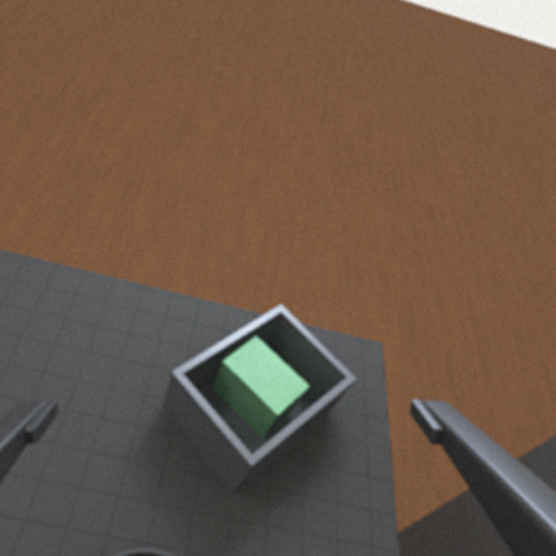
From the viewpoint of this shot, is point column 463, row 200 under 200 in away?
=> Yes.
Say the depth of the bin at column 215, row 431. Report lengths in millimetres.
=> 414 mm.
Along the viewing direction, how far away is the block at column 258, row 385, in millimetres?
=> 453 mm.
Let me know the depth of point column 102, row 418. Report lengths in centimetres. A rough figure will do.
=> 44 cm.
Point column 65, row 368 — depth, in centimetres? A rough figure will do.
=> 46 cm.
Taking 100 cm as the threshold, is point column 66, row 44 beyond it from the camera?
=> Yes.
